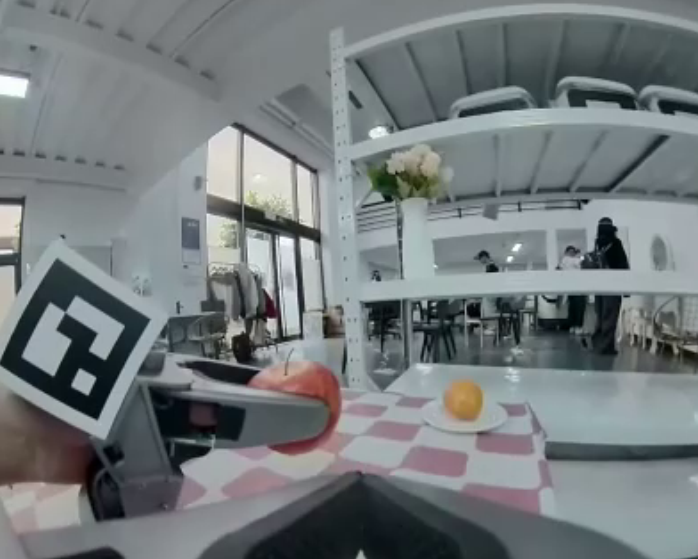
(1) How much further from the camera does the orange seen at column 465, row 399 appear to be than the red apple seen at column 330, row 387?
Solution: approximately 186 mm
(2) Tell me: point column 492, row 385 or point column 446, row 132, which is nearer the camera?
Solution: point column 446, row 132
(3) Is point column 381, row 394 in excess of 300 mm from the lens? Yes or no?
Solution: yes
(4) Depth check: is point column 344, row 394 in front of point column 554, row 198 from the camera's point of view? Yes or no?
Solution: yes
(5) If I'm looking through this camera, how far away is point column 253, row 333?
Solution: approximately 4028 mm
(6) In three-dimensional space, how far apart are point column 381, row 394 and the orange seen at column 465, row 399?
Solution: approximately 242 mm
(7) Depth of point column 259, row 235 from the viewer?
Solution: approximately 4765 mm
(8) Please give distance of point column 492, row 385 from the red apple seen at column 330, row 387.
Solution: approximately 875 mm
